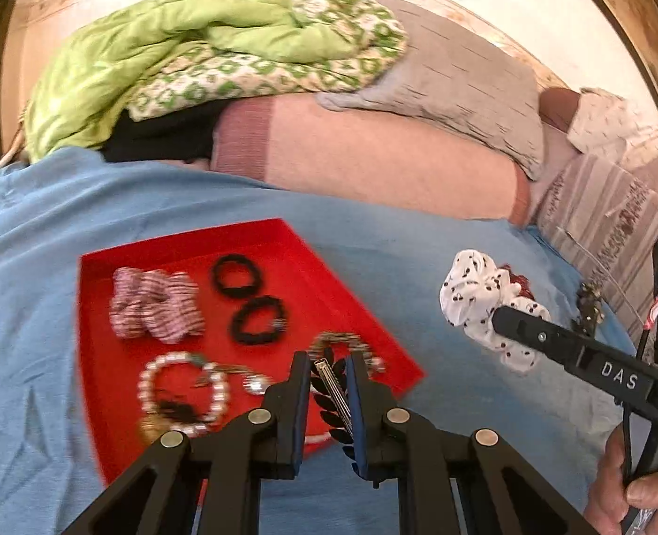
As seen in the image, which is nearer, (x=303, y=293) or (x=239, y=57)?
(x=303, y=293)

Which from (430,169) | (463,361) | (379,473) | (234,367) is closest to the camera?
(379,473)

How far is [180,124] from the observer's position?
0.451 m

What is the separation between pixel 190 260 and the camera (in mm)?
285

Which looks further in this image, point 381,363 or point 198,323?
point 381,363

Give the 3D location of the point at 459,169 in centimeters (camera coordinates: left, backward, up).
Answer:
(-29.5, -58.3, 22.7)

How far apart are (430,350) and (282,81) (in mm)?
493

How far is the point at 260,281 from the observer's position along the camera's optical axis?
0.930ft

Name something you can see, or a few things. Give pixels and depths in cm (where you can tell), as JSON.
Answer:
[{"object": "silver metal bar", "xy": [336, 394], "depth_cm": 10.8}, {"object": "grey pillow", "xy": [463, 80], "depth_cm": 51.2}, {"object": "crumpled green quilt", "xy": [181, 42]}, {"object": "pink-and-white striped scrunchie", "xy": [158, 308], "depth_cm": 19.4}, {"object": "brownish beaded bracelet", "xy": [345, 345]}, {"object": "long pink bolster pillow", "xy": [378, 160], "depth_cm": 53.5}]

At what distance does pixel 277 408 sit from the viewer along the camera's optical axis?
8.2 centimetres

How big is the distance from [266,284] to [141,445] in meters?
0.194

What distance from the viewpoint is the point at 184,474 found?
5.4 cm

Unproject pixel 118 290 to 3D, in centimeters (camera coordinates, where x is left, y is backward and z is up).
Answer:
(18.3, -20.2, -1.7)

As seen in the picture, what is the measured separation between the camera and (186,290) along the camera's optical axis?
22.0 cm

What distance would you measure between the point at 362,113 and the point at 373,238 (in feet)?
0.891

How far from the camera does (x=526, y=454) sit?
184 mm

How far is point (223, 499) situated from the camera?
0.044 metres

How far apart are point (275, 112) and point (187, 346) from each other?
0.433 meters
